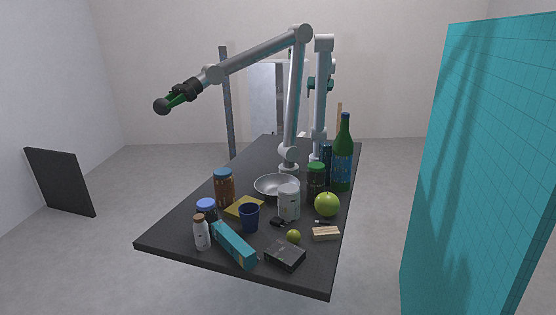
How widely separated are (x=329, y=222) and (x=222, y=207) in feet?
1.233

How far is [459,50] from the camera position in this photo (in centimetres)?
100.0

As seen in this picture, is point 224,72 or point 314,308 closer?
point 224,72

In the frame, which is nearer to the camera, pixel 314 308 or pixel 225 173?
pixel 225 173

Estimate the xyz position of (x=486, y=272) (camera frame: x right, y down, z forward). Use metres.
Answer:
(0.442, 0.244, 0.591)

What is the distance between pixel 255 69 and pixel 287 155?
137.1 cm

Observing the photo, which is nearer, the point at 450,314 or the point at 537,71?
the point at 537,71

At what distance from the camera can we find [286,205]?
2.897ft

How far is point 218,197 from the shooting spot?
97.8cm

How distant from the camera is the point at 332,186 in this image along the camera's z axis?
1.093 m

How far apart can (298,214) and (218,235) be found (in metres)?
0.265

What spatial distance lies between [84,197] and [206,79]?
2.092m

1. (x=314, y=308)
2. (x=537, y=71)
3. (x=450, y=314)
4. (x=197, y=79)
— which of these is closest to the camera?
(x=537, y=71)

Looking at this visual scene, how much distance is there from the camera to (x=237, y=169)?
1.281 metres

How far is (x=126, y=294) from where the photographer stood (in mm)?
1725

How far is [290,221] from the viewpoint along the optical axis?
2.974 feet

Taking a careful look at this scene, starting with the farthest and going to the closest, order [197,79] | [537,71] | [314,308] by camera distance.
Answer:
[314,308] > [197,79] > [537,71]

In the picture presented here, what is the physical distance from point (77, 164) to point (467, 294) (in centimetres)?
265.4

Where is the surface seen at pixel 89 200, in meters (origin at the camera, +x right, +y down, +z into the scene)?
(-1.630, 0.371, 2.413)

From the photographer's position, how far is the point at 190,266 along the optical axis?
6.296 ft

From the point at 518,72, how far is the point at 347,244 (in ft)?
5.683

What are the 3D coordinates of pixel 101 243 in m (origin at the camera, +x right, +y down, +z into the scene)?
(-1.361, 0.667, 2.157)

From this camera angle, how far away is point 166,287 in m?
1.763
